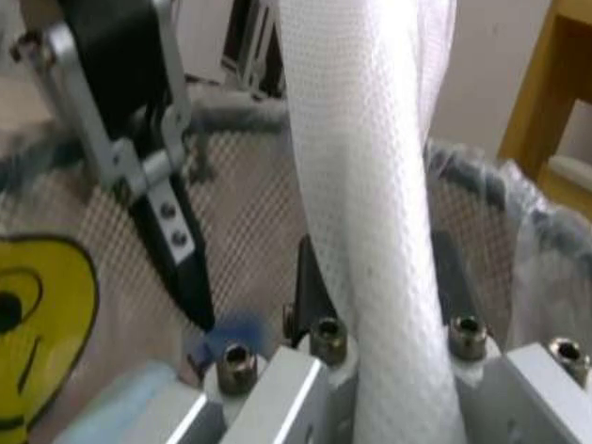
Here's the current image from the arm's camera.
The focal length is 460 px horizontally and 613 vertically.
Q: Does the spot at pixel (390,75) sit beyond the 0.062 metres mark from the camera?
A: yes
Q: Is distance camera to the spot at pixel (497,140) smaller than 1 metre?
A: no
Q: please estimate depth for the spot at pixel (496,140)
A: 1.80 metres
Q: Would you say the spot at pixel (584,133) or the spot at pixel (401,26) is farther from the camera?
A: the spot at pixel (584,133)
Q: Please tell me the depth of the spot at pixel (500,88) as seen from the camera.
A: 1.79 metres
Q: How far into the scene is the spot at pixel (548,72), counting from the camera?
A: 1.32 metres
